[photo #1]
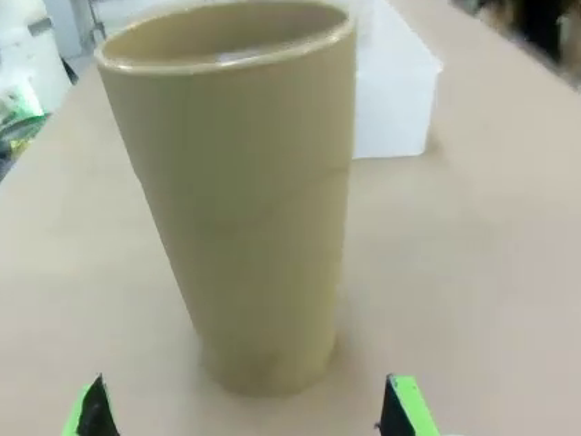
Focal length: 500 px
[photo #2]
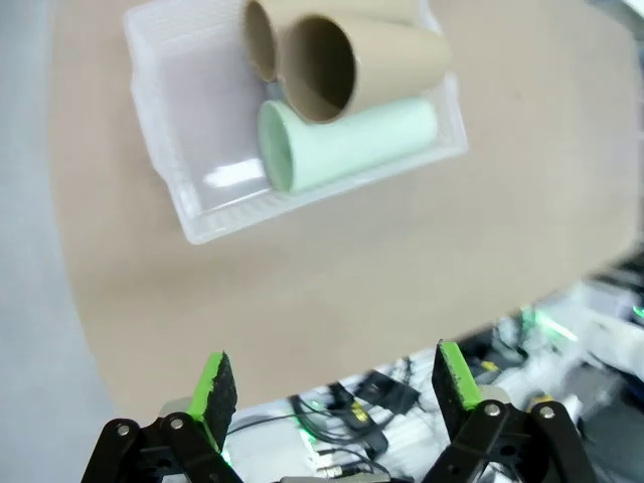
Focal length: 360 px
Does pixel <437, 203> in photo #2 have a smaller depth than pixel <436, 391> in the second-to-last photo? no
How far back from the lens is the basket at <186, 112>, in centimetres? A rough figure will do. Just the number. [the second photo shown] 34
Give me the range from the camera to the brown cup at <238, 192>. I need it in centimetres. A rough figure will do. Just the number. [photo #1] 15
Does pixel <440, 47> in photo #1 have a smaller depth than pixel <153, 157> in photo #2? no
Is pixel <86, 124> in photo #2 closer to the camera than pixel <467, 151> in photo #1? yes
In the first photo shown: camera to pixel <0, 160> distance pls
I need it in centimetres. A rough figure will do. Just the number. 70
